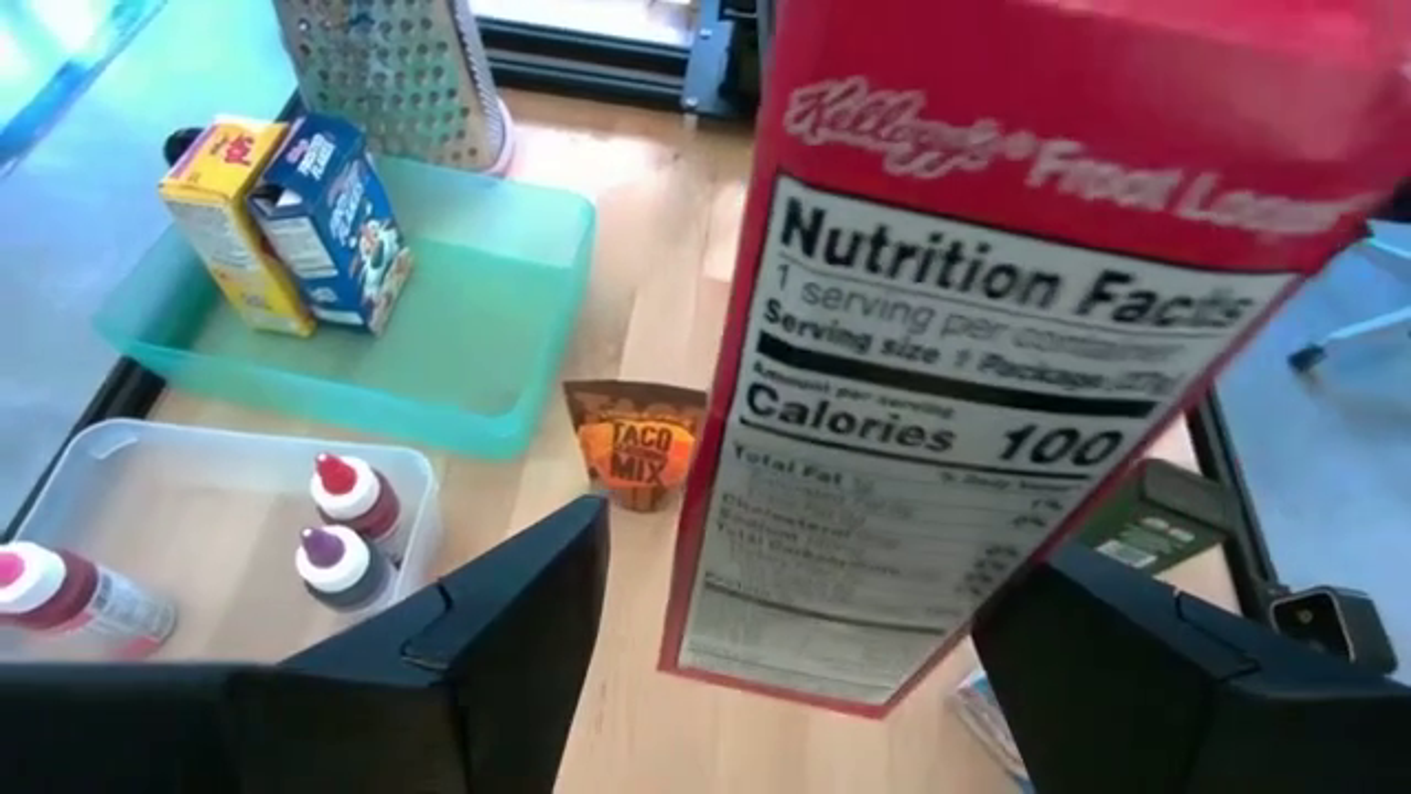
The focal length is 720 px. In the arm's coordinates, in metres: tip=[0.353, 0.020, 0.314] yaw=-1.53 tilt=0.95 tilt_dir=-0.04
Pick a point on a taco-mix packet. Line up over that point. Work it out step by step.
Taco-mix packet: pixel (640, 448)
Where the gripper would land: (778, 528)
Offset right in the image ≈ -0.024 m
Offset up in the image ≈ 0.155 m
Image right, in the arm's axes = (cos(yaw), sin(yaw)) = (cos(-1.53), sin(-1.53)) = (0.041, -0.999)
Image up, in the arm's axes = (-sin(yaw), cos(yaw)) = (0.999, 0.041)
Move = offset right · image right + offset up · image up = -0.024 · (0.041, -0.999) + 0.155 · (0.999, 0.041) = (0.154, 0.030) m
New position = tip + move = (0.353, 0.020) + (0.154, 0.030) = (0.507, 0.050) m
Length of the move = √(0.154² + 0.030²) = 0.157 m
Already lined up (within 0.02 m)? 0.157 ≥ 0.02, so no
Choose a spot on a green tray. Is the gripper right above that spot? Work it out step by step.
Green tray: pixel (442, 331)
Where the gripper would land: (778, 528)
Offset right in the image ≈ -0.169 m
Offset up in the image ≈ 0.278 m
Image right, in the arm's axes = (cos(yaw), sin(yaw)) = (cos(-1.53), sin(-1.53)) = (0.041, -0.999)
Image up, in the arm's axes = (-sin(yaw), cos(yaw)) = (0.999, 0.041)
Move = offset right · image right + offset up · image up = -0.169 · (0.041, -0.999) + 0.278 · (0.999, 0.041) = (0.271, 0.180) m
New position = tip + move = (0.353, 0.020) + (0.271, 0.180) = (0.624, 0.200) m
Length of the move = √(0.271² + 0.180²) = 0.325 m
Lined up (within 0.02 m)? 0.325 ≥ 0.02, so no
